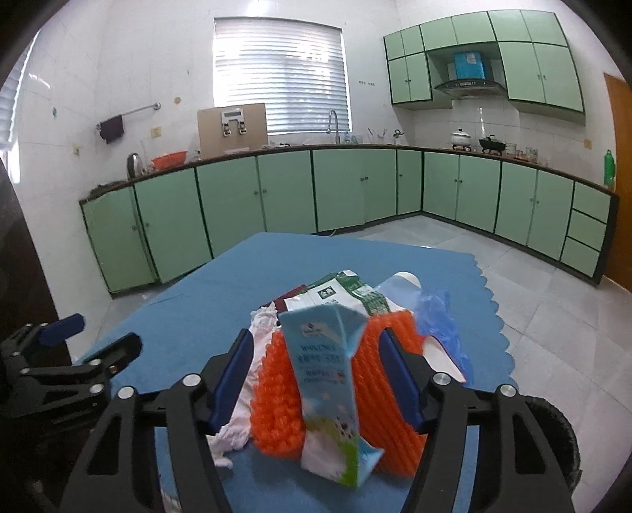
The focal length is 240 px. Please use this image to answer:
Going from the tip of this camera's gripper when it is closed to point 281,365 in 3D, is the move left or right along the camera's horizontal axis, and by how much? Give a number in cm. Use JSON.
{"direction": "left", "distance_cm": 2.7}

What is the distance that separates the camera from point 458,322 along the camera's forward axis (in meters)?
0.275

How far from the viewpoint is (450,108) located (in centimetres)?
213.6

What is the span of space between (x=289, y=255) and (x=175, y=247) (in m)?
1.265

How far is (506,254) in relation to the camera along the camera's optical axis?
1.546 meters

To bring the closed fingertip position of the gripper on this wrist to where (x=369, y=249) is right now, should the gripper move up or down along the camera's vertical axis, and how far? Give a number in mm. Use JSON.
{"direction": "up", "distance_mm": 78}

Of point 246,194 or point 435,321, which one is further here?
point 246,194

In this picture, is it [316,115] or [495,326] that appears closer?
[495,326]

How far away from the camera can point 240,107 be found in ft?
4.903

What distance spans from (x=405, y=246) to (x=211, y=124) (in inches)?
67.02

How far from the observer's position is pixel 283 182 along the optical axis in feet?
5.568

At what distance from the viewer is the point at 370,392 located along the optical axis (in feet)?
0.444

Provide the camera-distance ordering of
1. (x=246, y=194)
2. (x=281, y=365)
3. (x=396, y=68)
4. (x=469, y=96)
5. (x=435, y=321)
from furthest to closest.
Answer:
1. (x=396, y=68)
2. (x=469, y=96)
3. (x=246, y=194)
4. (x=435, y=321)
5. (x=281, y=365)

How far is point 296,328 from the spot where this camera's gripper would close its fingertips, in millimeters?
22

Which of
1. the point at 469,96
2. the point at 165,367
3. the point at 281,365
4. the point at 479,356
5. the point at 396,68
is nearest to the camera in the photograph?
the point at 281,365

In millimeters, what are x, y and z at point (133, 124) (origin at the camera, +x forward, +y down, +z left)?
(1309, -1196, 1523)

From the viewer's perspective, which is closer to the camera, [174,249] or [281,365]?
[281,365]

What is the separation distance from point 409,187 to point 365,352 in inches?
100.38

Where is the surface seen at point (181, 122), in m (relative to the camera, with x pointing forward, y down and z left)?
(1.533, -1.230, 1.135)

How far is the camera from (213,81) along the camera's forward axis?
59.15 inches

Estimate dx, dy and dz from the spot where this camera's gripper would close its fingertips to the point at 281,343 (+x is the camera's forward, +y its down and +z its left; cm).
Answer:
(4.5, 1.9, 2.7)

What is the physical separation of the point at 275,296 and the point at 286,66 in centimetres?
245.3

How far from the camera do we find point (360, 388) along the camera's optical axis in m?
0.138

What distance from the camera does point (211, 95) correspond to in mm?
1558

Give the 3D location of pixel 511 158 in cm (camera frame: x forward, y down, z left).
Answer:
(144.9, -96.9, -170.7)

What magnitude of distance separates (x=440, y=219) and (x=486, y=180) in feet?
2.462

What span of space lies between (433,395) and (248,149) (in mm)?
1931
